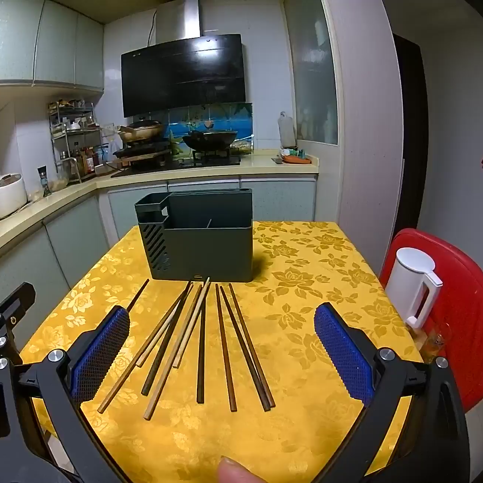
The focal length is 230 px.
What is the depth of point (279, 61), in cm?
119.2
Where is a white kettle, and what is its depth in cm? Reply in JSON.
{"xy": [413, 274], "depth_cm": 44.0}
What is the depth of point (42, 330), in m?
0.31
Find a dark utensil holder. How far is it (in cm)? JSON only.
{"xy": [196, 235], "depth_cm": 40.0}
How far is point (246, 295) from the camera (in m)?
0.40
